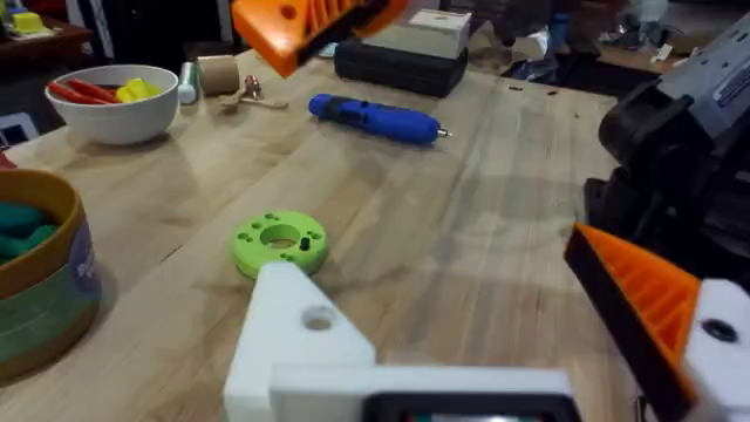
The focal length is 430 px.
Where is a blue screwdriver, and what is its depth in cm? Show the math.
Position in the image: (375, 117)
Endpoints: (374, 134), (382, 104)
Size in the image = √((382 − 374)² + (134 − 104)²) = 31 px
Physical size ≈ 4.4 cm
Distance = focal length × physical size ÷ size in the image = 430 × 4.4 ÷ 31 = 61.0 cm
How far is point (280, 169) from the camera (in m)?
0.547
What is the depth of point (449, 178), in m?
0.557
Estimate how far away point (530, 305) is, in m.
0.386
